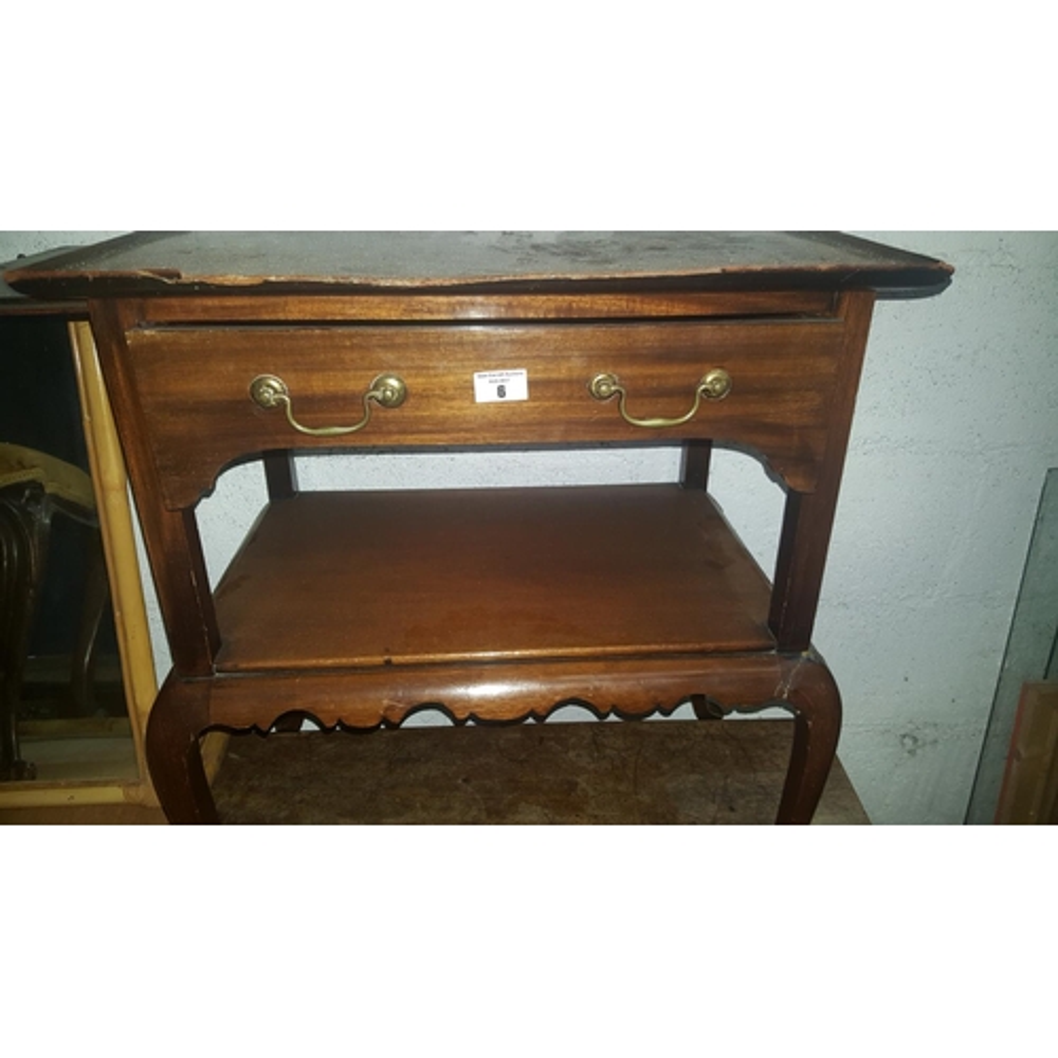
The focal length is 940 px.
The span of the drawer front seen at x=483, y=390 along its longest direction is 460 mm.
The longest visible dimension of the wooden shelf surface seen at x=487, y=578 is 459 mm.
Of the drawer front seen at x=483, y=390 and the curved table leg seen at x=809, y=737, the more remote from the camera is the curved table leg.
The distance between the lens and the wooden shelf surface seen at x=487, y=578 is 793 mm.
